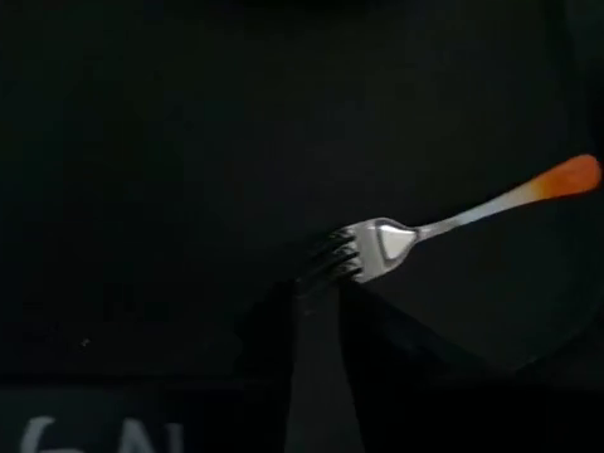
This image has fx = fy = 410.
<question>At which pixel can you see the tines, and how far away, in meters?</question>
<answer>(341,257), 0.144 m</answer>
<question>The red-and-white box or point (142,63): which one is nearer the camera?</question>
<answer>No red-and-white box in view, so I can't say.</answer>
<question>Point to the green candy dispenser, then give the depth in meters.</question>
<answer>I can't see the green candy dispenser here.</answer>
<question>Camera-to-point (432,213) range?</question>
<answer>The distance from the camera to point (432,213) is 0.165 m.</answer>
